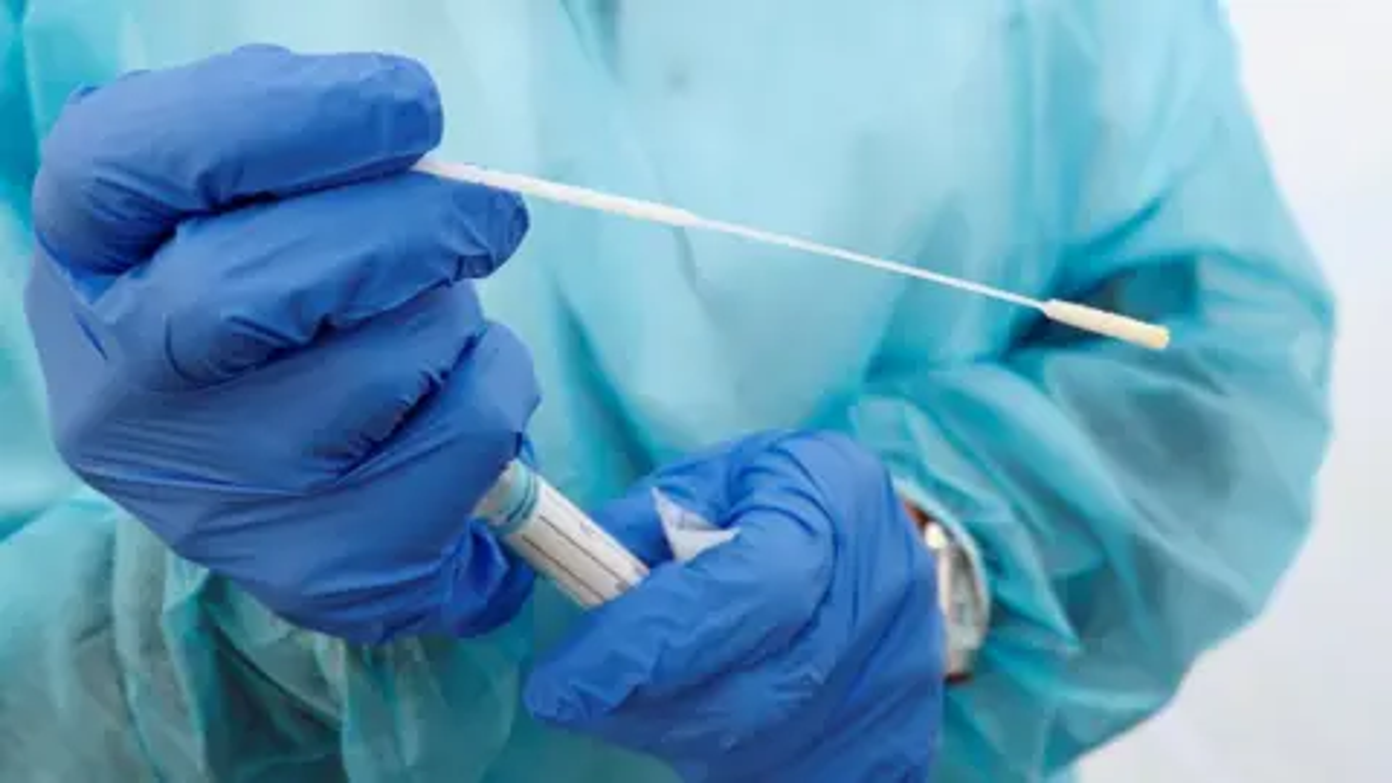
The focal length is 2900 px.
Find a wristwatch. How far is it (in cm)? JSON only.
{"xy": [958, 593], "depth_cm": 54.5}
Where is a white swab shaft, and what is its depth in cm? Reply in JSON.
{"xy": [827, 250], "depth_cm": 47.0}
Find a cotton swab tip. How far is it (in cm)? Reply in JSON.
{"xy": [1106, 323], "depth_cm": 47.5}
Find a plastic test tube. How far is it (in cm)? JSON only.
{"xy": [558, 537], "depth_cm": 48.4}
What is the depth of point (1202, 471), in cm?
56.6
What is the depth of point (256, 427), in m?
0.448
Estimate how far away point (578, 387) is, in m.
0.530
